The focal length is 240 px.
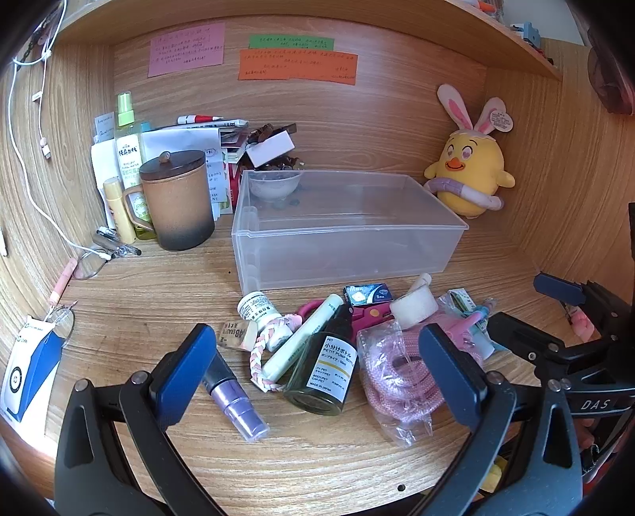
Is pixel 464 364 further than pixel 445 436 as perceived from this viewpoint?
No

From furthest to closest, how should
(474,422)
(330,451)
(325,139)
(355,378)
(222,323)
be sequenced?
(325,139)
(222,323)
(355,378)
(330,451)
(474,422)

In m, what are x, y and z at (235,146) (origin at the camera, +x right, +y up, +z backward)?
(-0.114, 0.154, -0.303)

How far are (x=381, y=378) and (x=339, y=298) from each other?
8.6 cm

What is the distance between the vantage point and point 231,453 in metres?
0.120

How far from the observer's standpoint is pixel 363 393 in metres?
0.167

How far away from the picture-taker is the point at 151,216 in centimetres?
25.8

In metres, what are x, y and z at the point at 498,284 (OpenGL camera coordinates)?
(0.260, -0.040, -0.278)

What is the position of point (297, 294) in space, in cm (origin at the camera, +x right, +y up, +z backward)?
(-2.1, -3.9, -25.1)

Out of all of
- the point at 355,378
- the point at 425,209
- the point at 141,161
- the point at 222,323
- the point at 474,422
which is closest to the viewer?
the point at 474,422

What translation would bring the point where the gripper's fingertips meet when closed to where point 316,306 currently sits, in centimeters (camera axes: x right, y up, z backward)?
(0.0, -1.4, -10.5)

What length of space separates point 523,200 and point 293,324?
0.477 meters

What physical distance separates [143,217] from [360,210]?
337 millimetres

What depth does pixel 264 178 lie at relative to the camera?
0.330m

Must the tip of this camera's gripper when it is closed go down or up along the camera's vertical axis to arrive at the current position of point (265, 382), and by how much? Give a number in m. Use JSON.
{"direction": "down", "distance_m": 0.054}

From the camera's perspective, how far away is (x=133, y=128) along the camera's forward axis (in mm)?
210

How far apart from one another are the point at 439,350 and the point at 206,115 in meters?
0.468

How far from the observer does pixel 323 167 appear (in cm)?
45.8

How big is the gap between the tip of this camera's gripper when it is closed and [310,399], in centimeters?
5.5

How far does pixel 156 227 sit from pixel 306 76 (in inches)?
13.68

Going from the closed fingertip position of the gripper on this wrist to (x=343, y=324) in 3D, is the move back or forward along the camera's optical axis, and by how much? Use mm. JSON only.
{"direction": "forward", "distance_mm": 57}

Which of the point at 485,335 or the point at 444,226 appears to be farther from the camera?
the point at 444,226

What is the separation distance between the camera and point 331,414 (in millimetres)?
143

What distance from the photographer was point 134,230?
28.9cm

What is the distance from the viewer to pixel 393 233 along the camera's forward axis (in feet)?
0.765

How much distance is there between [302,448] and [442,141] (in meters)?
0.585

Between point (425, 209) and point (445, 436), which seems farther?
point (425, 209)
